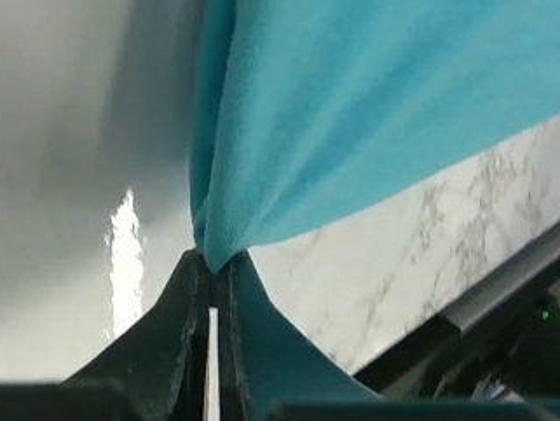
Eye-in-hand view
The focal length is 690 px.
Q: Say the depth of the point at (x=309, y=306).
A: 0.241 m
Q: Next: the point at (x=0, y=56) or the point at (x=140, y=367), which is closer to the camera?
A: the point at (x=140, y=367)
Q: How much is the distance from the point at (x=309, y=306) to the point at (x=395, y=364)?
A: 0.125 m
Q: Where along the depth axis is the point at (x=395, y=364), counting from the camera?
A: 0.348 m
